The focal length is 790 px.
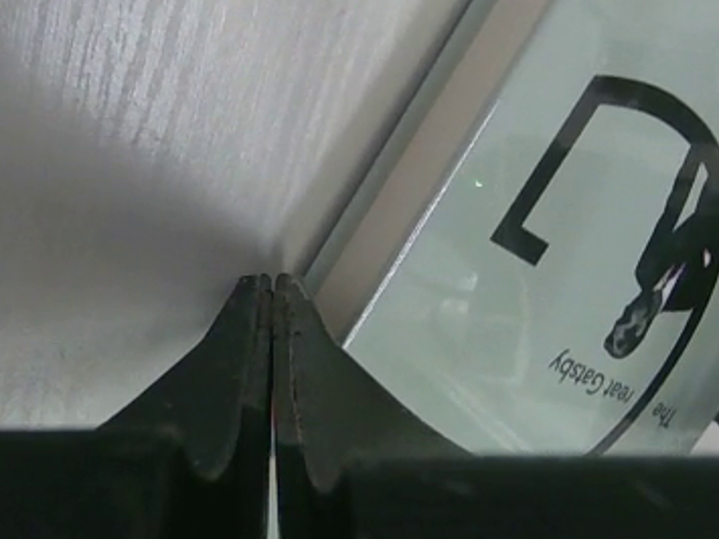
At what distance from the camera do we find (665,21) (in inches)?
6.13

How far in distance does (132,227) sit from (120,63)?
1.10 inches

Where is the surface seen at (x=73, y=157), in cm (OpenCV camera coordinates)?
(-4.2, -1.7, 11.3)

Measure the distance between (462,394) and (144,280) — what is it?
2.83 inches

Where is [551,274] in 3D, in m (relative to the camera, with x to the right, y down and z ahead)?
(0.039, 0.001, 0.168)

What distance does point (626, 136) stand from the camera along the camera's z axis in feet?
0.535

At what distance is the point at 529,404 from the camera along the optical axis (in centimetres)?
18.4

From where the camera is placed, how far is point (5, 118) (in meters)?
0.104

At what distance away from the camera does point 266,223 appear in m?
0.143

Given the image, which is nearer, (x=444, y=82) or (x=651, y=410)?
(x=444, y=82)

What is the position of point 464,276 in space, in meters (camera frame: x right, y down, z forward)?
(0.020, 0.001, 0.154)

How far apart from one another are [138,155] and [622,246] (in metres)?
0.109

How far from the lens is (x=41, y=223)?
0.115 meters

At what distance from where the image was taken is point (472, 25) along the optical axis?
0.477 feet

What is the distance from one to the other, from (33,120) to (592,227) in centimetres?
11.4

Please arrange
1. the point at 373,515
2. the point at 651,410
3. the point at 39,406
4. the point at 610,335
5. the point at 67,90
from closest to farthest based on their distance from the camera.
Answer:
the point at 373,515 < the point at 67,90 < the point at 39,406 < the point at 610,335 < the point at 651,410

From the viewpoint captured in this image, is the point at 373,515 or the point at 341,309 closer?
the point at 373,515

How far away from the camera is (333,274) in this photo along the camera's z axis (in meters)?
0.150

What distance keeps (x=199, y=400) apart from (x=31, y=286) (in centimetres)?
4.7

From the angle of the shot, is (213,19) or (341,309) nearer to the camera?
(213,19)

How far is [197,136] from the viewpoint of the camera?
0.125 metres

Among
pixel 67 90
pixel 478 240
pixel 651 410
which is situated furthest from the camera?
pixel 651 410

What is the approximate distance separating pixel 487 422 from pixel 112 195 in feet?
0.320
